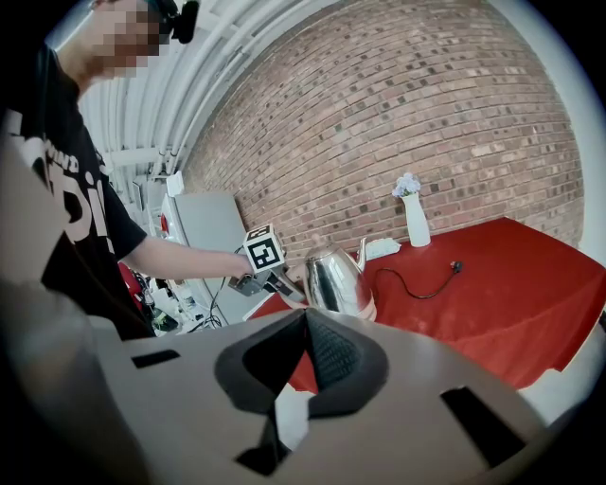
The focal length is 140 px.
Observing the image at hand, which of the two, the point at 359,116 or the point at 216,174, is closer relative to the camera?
the point at 359,116

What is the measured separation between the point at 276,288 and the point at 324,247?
14.0 centimetres

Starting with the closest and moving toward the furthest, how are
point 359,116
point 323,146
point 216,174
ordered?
point 359,116 < point 323,146 < point 216,174

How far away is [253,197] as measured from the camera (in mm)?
1154

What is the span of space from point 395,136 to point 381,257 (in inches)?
23.69

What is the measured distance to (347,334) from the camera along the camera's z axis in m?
0.07

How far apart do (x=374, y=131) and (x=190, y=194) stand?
125.7 centimetres

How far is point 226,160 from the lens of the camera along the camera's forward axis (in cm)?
120.1

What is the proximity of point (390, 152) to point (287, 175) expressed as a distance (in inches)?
25.34

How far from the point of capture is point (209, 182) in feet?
4.81

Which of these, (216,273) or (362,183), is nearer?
(216,273)

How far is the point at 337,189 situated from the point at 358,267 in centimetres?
58.7

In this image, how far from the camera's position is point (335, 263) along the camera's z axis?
0.30 meters

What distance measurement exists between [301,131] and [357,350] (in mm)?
1025

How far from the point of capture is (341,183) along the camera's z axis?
76.7 cm

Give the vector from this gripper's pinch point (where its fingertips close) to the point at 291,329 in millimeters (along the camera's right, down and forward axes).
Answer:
(-2, 10, -18)

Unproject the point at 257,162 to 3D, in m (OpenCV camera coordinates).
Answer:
(-0.377, -0.601, 1.022)

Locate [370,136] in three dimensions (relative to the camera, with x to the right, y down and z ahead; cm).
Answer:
(33.9, -52.3, 60.8)

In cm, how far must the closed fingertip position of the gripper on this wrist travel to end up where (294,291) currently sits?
21.5

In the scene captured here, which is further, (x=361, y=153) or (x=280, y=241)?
(x=280, y=241)

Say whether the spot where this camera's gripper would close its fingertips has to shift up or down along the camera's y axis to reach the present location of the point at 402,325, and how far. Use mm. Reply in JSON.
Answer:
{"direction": "down", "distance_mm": 144}

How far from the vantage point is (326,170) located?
78.8 centimetres

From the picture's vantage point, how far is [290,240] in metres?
1.08

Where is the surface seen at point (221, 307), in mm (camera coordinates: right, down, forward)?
(-612, 505, 900)

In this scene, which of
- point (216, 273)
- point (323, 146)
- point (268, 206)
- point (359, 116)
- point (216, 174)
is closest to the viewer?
point (216, 273)

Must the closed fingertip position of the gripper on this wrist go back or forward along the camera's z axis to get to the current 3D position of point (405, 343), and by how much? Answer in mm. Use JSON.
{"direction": "back", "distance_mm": 53}

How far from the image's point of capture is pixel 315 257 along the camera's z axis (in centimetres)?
31.1
